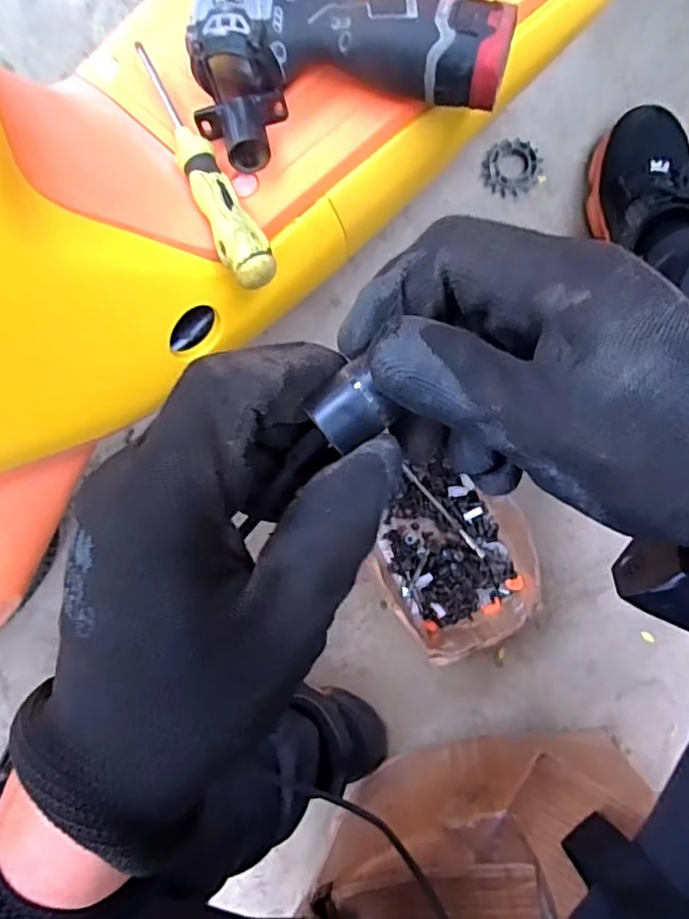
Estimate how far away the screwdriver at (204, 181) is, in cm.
38.0
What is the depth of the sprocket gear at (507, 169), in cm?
66.6
